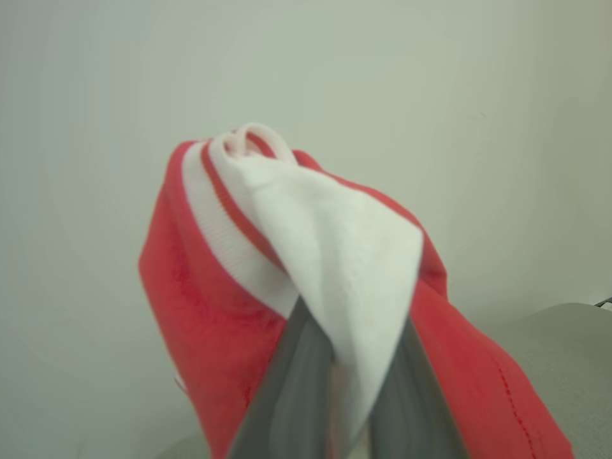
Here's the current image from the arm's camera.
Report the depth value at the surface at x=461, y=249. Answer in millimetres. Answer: approximately 810 millimetres
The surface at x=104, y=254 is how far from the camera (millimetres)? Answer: approximately 615 millimetres
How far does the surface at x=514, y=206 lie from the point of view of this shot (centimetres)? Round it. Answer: approximately 82 centimetres
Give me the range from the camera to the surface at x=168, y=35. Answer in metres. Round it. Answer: approximately 0.56 metres
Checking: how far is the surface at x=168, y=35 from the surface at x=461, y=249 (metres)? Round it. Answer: approximately 0.78 metres
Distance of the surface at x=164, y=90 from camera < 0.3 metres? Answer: no
